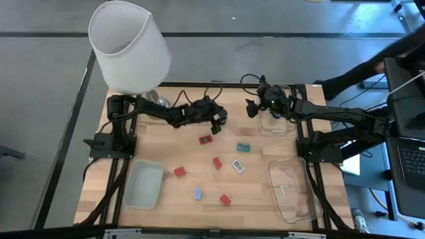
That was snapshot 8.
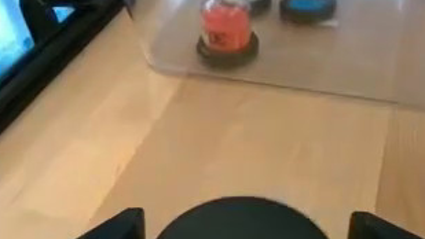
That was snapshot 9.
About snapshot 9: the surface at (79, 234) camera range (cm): 23.2
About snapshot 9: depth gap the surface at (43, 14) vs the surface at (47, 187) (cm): 13.7
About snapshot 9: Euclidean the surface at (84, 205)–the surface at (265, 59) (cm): 14.7
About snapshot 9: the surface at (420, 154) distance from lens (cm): 25.3
